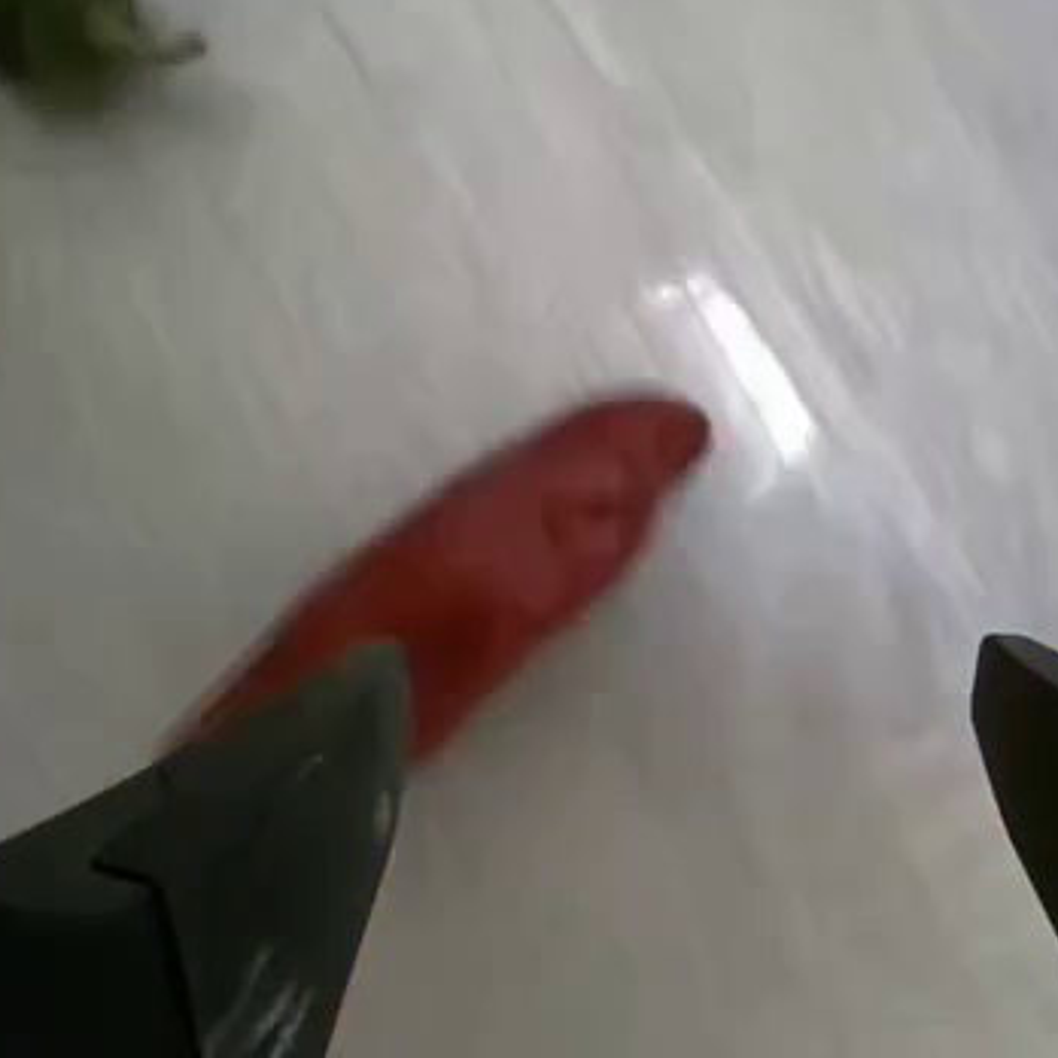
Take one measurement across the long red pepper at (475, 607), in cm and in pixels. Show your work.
Real size: about 3.7 cm
Opposite edges: (394, 521), (525, 661)
Apparent size = sqrt((525 - 394)^2 + (661 - 521)^2) = 192 px
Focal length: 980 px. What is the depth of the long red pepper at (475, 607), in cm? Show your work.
Depth = focal length * real size / apparent size = 980 * 3.7 / 192 = 18.9 cm
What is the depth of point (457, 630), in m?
0.18
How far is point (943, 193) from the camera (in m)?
0.22
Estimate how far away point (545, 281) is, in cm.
21.9
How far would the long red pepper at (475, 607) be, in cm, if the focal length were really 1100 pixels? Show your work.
Depth = focal length * real size / apparent size = 1100 * 3.7 / 192 = 21.2 cm
